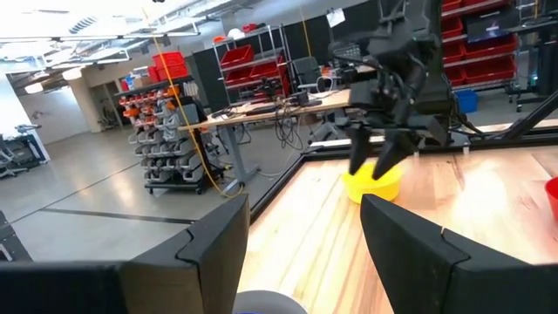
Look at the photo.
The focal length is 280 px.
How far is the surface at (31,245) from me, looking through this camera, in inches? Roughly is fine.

112 in

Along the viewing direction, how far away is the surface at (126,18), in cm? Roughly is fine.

541 cm

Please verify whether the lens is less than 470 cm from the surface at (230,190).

yes

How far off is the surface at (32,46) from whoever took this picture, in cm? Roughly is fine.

533 cm

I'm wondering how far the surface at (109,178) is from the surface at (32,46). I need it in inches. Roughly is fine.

128 in

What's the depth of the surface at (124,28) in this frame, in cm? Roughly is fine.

546 cm

